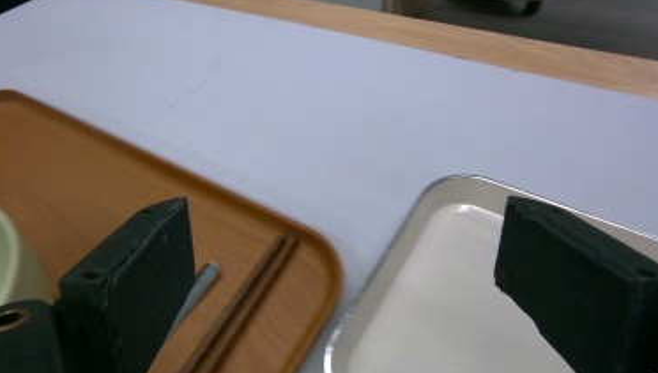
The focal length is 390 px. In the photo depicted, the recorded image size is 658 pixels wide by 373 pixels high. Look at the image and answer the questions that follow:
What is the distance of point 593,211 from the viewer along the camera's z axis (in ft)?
0.740

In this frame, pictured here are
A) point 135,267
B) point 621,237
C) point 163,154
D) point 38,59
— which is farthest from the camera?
point 38,59

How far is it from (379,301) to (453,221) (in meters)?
0.069

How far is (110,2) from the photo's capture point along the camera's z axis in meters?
0.480

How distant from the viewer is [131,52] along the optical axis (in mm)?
387

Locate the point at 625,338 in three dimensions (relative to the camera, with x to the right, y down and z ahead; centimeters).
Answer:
(5.0, 2.6, 6.7)

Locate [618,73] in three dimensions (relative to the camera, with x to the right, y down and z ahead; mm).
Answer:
(248, -97, 341)

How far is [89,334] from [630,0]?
216.1 cm

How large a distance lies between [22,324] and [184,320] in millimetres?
145

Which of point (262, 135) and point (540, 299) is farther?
point (262, 135)

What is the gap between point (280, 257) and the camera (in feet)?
0.689

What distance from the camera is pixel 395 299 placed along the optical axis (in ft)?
0.643

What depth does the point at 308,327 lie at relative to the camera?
183 mm

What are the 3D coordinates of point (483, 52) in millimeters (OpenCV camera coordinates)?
(147, -128, 374)

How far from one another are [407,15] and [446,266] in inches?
62.41

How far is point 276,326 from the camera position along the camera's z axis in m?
0.186

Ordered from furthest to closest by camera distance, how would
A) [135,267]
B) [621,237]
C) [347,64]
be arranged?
[347,64], [621,237], [135,267]

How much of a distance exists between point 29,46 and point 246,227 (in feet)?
1.265

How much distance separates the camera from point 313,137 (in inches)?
11.13

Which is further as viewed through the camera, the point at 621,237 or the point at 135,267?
the point at 621,237

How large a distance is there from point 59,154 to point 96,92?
0.280ft

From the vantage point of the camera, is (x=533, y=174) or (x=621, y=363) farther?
(x=533, y=174)

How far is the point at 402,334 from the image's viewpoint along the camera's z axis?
0.183 meters
